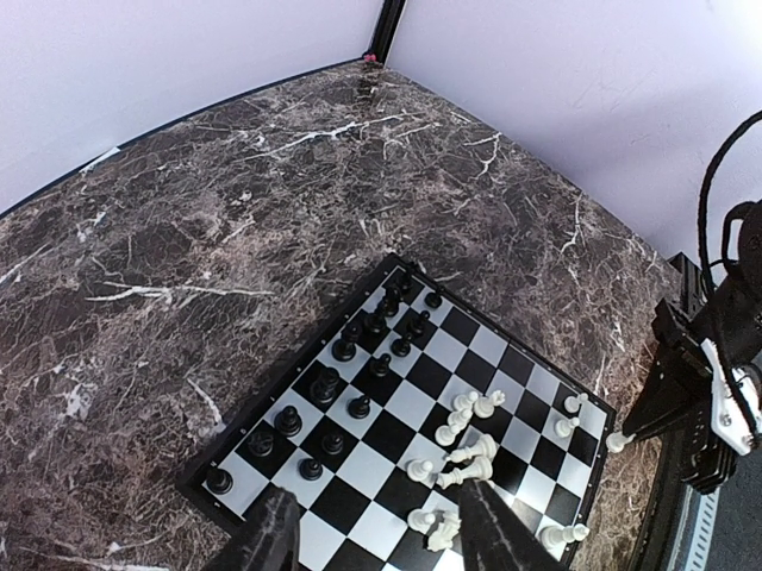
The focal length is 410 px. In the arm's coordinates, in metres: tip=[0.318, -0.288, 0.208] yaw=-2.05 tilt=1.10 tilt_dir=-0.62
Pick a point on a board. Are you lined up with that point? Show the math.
Board: at (355, 508)
Going straight down, the gripper lands at: (303, 538)
Gap right in the picture: about 0.033 m
Gap up in the picture: about 0.022 m
Picture right, in the arm's axes = (cos(yaw), sin(yaw)) = (cos(-2.05), sin(-2.05)) = (-0.461, -0.887)
Picture up, in the arm's axes = (-sin(yaw), cos(yaw)) = (0.887, -0.461)
Move = gap right * picture right + gap up * picture up = 0.033 * (-0.461, -0.887) + 0.022 * (0.887, -0.461) = (0.004, -0.039) m
Goal = tip + move = (0.318, -0.288) + (0.004, -0.039) = (0.322, -0.327) m
Distance to move = sqrt(0.004^2 + (-0.039)^2) = 0.039 m
Lined up (within 0.02 m)? 0.039 >= 0.02, so no
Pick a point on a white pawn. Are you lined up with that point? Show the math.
White pawn: at (564, 427)
Going straight down, the gripper lands at: (303, 538)
Gap right in the picture: about 0.218 m
Gap up in the picture: about 0.085 m
Picture right, in the arm's axes = (cos(yaw), sin(yaw)) = (cos(-2.05), sin(-2.05)) = (-0.461, -0.887)
Picture up, in the arm's axes = (-sin(yaw), cos(yaw)) = (0.887, -0.461)
Move = gap right * picture right + gap up * picture up = 0.218 * (-0.461, -0.887) + 0.085 * (0.887, -0.461) = (-0.025, -0.233) m
Goal = tip + move = (0.318, -0.288) + (-0.025, -0.233) = (0.293, -0.521) m
Distance to move = sqrt((-0.025)^2 + (-0.233)^2) = 0.234 m
Lined up (within 0.02 m)? 0.234 >= 0.02, so no
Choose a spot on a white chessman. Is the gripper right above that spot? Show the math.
White chessman: at (480, 469)
Going straight down, the gripper lands at: (303, 538)
Gap right in the picture: about 0.120 m
Gap up in the picture: about 0.048 m
Picture right, in the arm's axes = (cos(yaw), sin(yaw)) = (cos(-2.05), sin(-2.05)) = (-0.461, -0.887)
Picture up, in the arm's axes = (-sin(yaw), cos(yaw)) = (0.887, -0.461)
Move = gap right * picture right + gap up * picture up = 0.120 * (-0.461, -0.887) + 0.048 * (0.887, -0.461) = (-0.013, -0.129) m
Goal = tip + move = (0.318, -0.288) + (-0.013, -0.129) = (0.305, -0.417) m
Distance to move = sqrt((-0.013)^2 + (-0.129)^2) = 0.130 m
Lined up (within 0.02 m)? 0.130 >= 0.02, so no
